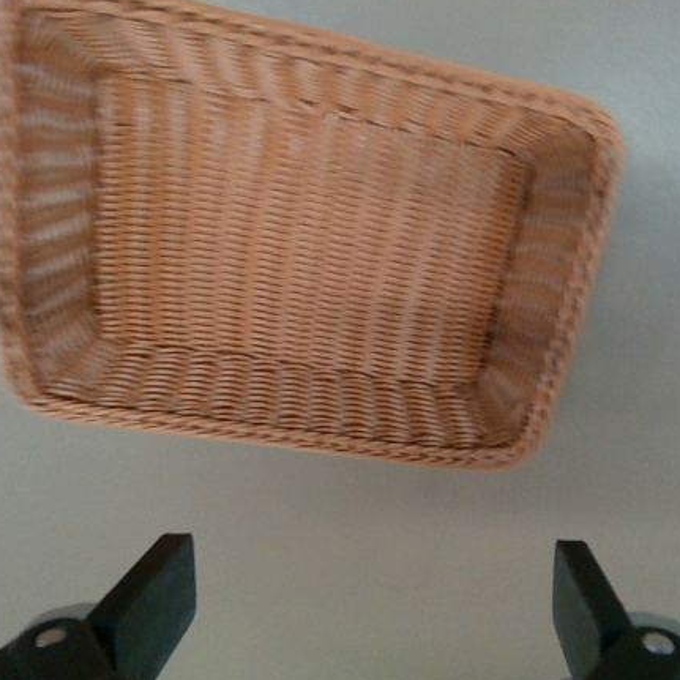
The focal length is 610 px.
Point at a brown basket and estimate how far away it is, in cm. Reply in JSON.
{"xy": [276, 232], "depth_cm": 40.4}
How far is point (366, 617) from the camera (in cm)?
53.2
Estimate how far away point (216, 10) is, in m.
0.31
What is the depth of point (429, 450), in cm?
41.2
